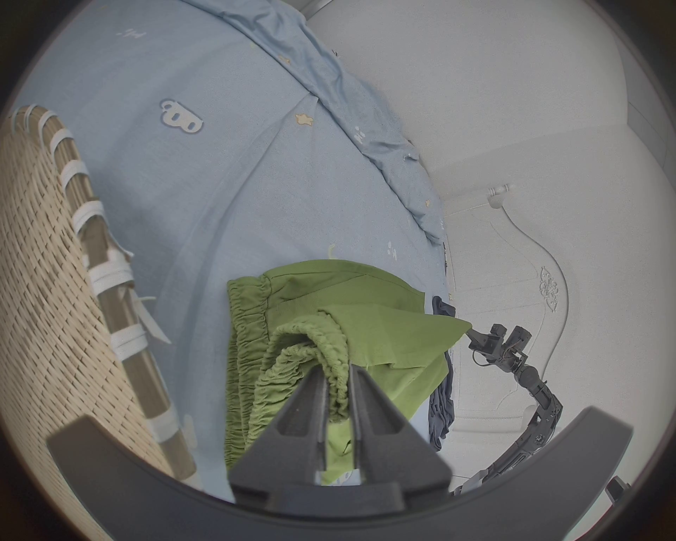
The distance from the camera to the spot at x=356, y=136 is 357 mm.
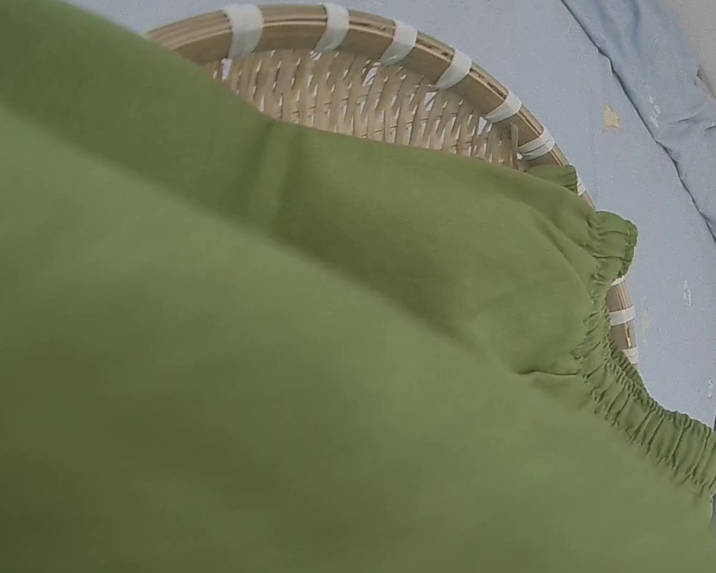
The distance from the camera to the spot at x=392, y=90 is 128 mm.
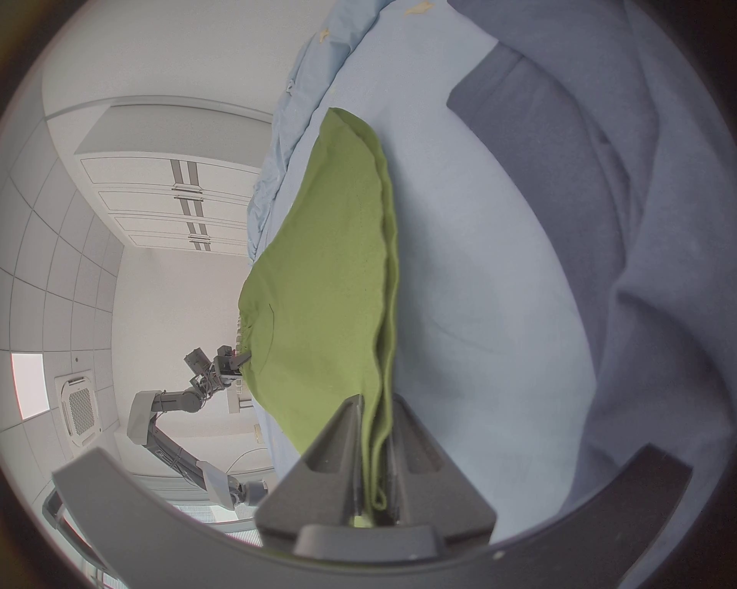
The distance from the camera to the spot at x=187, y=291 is 2051 mm.
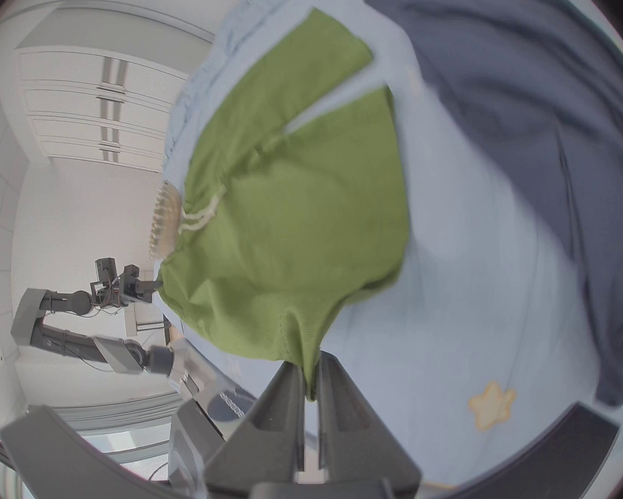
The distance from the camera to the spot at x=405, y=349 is 117 mm.
